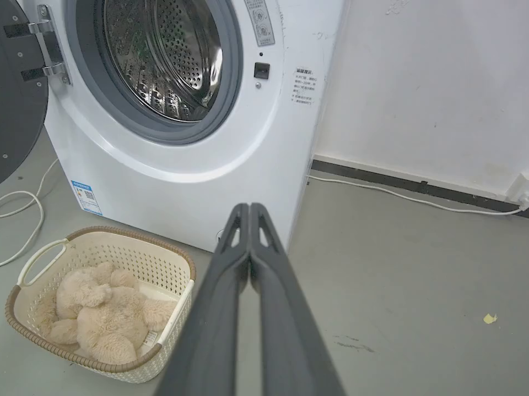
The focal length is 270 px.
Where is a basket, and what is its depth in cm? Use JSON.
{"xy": [157, 262], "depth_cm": 58.0}
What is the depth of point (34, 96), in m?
0.494
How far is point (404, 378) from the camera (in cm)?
51.0
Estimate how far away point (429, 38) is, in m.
0.695
